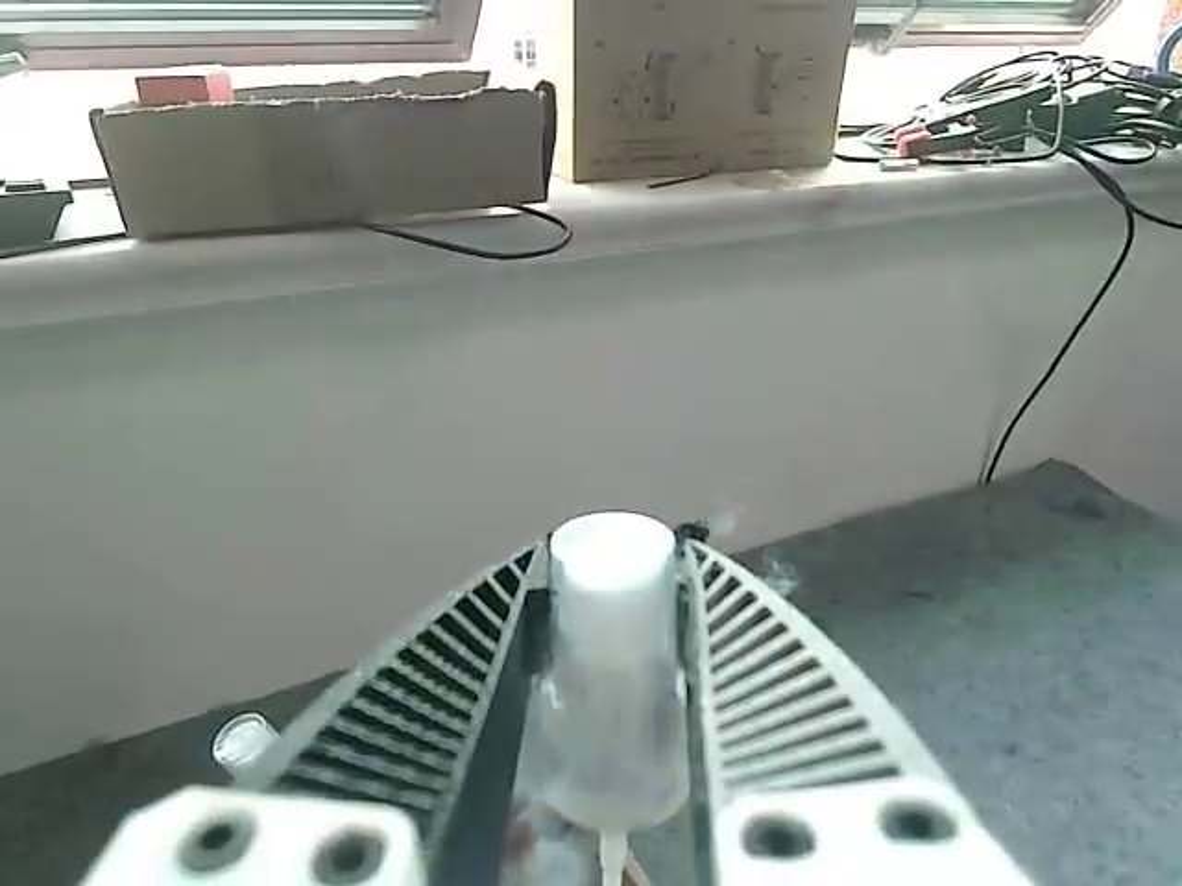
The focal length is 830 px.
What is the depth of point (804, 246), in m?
0.527
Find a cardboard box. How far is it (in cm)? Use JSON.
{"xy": [281, 157], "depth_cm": 34.9}
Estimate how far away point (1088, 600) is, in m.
0.568
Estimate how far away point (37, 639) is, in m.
0.409
